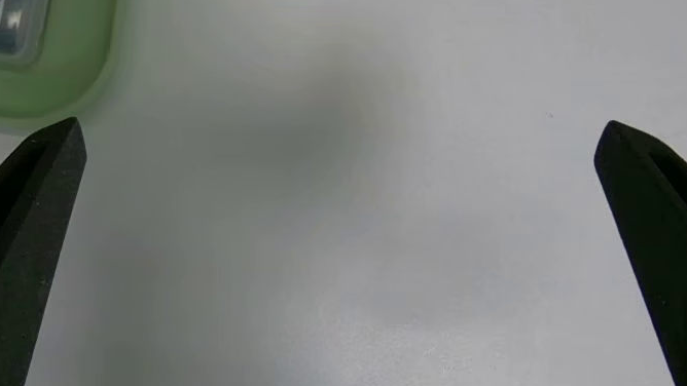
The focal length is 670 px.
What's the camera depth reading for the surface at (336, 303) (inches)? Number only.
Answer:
10.0
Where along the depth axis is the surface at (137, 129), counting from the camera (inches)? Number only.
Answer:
9.7
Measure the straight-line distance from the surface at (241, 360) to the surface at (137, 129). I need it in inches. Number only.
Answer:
3.8
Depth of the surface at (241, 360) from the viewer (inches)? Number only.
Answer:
9.9
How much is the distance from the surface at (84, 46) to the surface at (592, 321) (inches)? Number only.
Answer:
8.6
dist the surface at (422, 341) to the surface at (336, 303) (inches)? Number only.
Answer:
1.4
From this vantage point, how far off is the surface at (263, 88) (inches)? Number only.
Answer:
9.9
